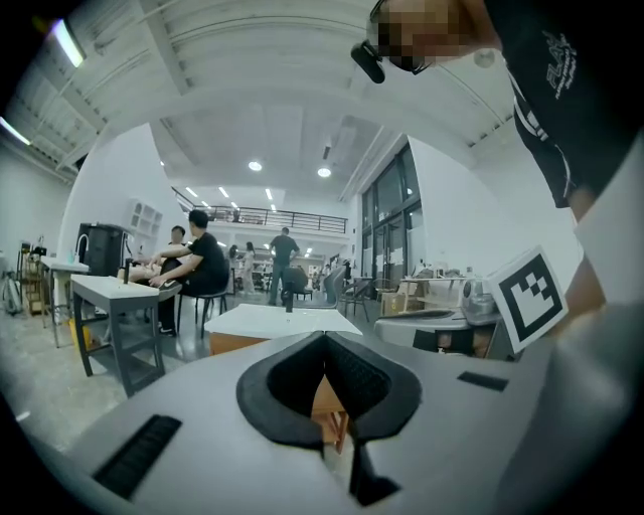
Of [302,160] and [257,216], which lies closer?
[302,160]

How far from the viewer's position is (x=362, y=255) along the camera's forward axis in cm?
580.4

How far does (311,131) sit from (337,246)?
14.216 ft

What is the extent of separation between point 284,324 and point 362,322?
2.13 meters

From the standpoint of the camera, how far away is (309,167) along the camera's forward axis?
16.741 feet

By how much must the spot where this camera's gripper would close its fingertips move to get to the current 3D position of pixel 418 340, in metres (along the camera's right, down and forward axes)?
(0.079, 0.023, 0.004)

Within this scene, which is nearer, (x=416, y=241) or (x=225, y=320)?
(x=225, y=320)

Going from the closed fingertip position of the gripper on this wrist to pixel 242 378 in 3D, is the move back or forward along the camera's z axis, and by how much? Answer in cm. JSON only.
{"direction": "back", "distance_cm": 6.1}

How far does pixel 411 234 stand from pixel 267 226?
5.10 m

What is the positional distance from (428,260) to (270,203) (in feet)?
19.41

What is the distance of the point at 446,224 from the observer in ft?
7.15

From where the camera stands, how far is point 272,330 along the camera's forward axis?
540mm

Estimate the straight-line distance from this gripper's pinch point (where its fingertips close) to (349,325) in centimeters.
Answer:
63.6

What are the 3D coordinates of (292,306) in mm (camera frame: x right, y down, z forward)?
(-172, 288, 837)

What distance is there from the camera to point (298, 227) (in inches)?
245.01

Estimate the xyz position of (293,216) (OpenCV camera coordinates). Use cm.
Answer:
(-122.8, -166.5, 624.5)

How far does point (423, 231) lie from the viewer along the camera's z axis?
3086 millimetres

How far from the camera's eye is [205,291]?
3.943 feet

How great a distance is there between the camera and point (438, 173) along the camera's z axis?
7.511 ft

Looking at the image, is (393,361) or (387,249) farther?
(387,249)

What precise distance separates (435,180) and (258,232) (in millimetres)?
5860

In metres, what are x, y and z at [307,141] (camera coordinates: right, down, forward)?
(-0.460, -3.530, 4.009)

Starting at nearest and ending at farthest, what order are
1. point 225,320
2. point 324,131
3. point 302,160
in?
point 225,320
point 324,131
point 302,160

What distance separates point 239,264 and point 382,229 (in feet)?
15.02

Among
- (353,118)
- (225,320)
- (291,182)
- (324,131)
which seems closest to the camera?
(225,320)

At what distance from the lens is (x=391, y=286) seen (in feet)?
13.13

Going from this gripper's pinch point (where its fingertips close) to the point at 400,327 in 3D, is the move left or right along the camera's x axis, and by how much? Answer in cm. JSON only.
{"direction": "right", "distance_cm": 7.0}
